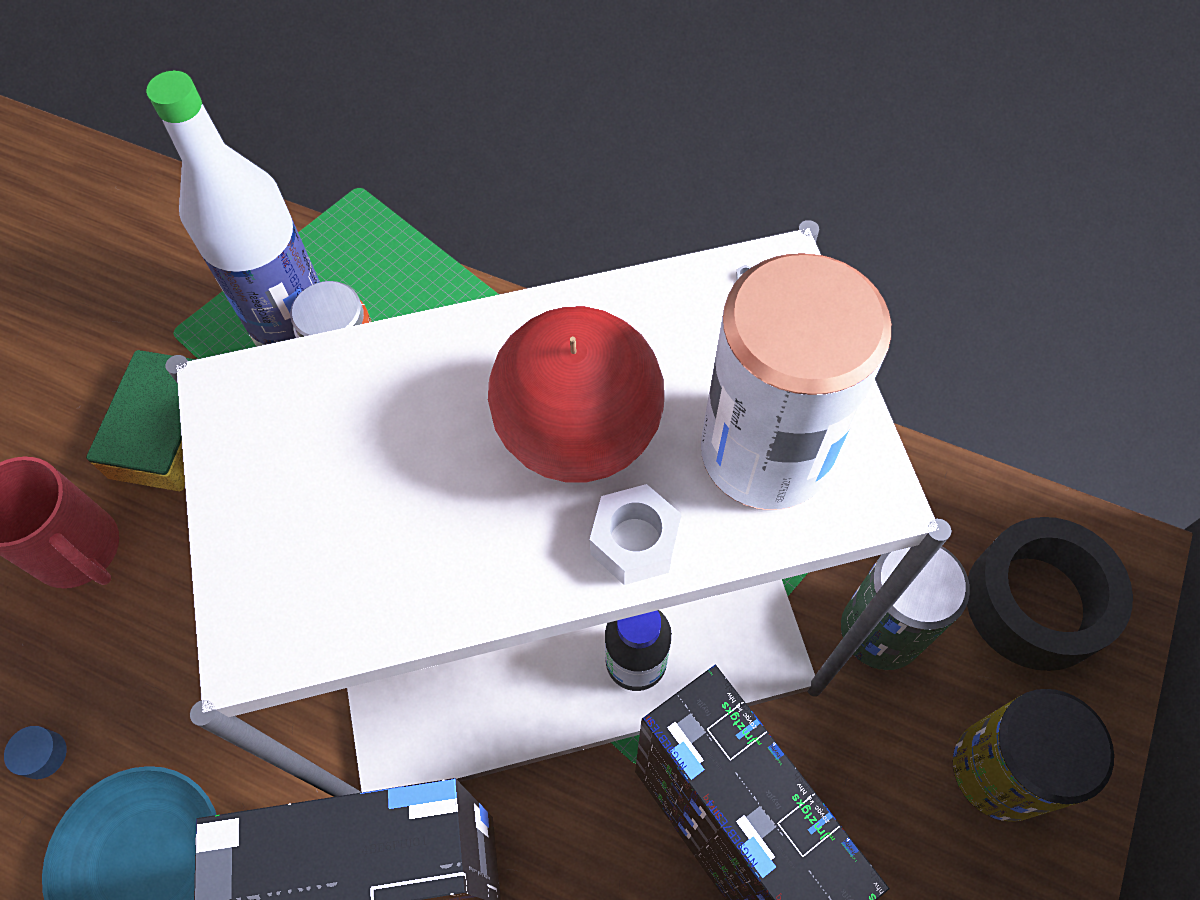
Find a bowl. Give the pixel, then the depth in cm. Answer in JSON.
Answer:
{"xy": [128, 839], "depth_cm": 73.9}

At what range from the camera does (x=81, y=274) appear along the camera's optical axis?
970 millimetres

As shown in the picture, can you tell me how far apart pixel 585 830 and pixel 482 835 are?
0.106 metres

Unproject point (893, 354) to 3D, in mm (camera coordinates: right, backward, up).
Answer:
(479, -1638, 156)

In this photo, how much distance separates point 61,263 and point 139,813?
538mm

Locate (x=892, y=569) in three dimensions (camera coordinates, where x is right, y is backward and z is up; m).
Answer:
(0.204, -0.700, -0.083)

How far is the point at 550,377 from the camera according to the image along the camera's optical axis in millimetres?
437

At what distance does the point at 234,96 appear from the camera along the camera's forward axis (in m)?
1.909

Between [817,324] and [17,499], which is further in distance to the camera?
[17,499]

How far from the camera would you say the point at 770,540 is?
0.481 metres

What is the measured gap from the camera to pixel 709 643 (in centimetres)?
78.5

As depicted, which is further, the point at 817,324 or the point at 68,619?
the point at 68,619

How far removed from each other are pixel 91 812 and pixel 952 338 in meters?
1.394

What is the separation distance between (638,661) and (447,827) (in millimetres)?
192

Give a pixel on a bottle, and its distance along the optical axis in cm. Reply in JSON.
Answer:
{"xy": [638, 650], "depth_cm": 69.4}

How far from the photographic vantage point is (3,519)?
2.635 ft

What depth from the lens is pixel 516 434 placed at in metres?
0.448

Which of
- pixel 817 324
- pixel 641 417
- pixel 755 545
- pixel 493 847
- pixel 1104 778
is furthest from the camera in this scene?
pixel 493 847

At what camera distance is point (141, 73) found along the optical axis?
193.9 centimetres
